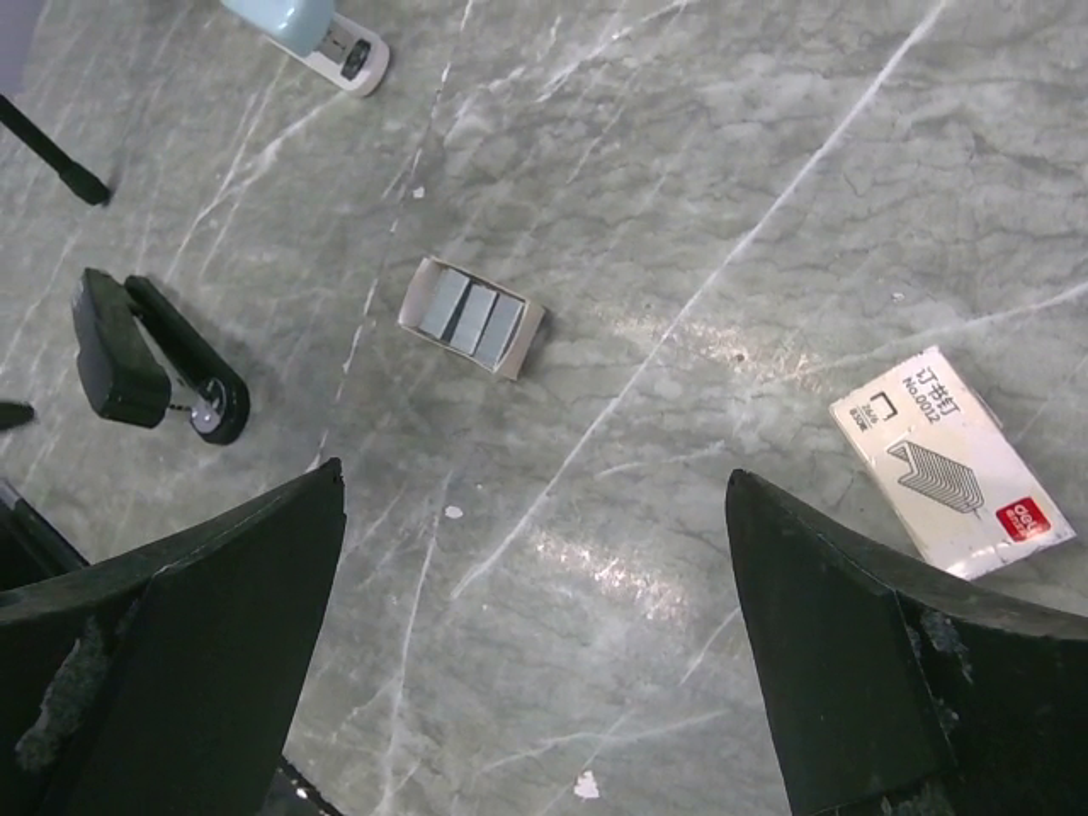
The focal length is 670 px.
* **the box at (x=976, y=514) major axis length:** 5.3 centimeters
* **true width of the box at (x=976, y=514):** 3.0 centimeters
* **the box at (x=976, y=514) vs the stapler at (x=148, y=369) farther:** The stapler
